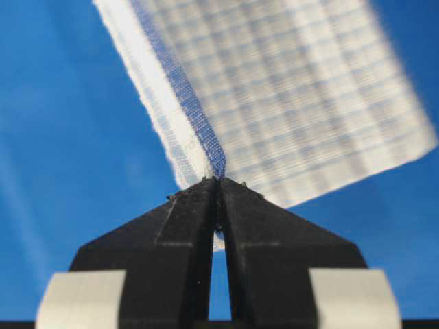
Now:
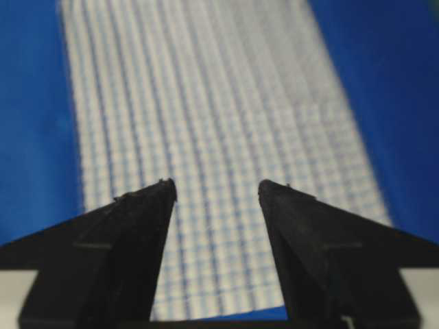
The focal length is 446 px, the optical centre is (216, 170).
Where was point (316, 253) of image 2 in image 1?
on the gripper
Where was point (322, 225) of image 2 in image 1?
on the gripper
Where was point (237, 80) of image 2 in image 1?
out of view
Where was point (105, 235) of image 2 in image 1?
on the gripper
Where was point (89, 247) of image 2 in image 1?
on the gripper
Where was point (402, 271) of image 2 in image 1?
on the gripper
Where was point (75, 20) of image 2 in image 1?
out of view
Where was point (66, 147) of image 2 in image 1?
out of view
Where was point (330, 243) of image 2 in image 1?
on the gripper
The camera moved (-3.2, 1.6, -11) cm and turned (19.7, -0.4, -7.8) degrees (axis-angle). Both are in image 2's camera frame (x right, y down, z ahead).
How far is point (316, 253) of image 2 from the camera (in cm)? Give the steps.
Same point in image 1: it moves with the camera, so can't triangulate
Depth ≈ 9.9 cm
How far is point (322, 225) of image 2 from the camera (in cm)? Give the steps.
Same point in image 1: it moves with the camera, so can't triangulate
Depth ≈ 10.3 cm
